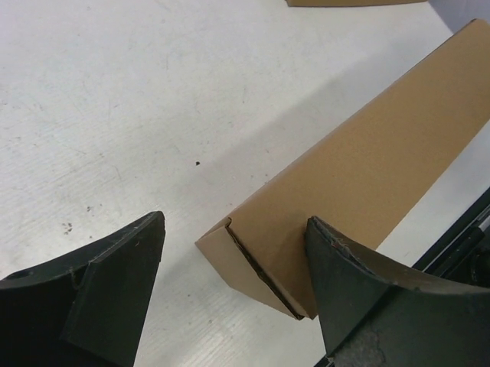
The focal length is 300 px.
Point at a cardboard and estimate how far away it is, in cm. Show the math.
Location: (361, 179)
Edges: (337, 128), (406, 213)
Span in the image = √((406 - 337)² + (213 - 128)²) = 109 px
Real span ≈ 6.5 cm
Distance = focal length × real span / span in the image = 300 × 6.5 / 109 = 17.9 cm
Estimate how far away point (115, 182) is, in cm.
31.6
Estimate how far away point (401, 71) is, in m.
0.45
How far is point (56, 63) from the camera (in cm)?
33.0
